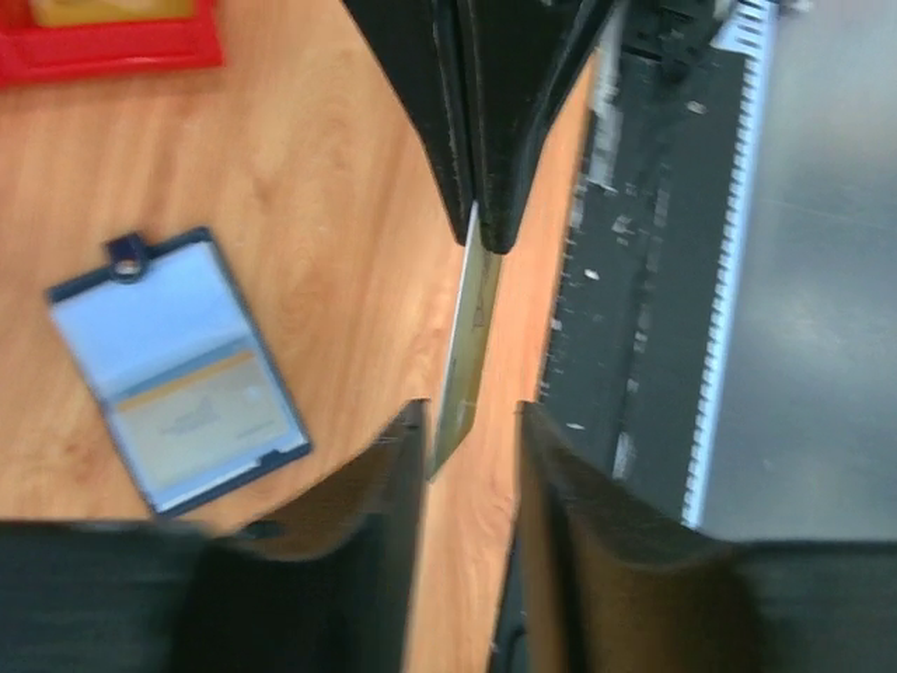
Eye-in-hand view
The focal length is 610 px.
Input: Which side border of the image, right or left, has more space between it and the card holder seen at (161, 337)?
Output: Right.
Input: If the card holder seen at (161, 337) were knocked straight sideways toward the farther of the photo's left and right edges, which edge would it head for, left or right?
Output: Right.
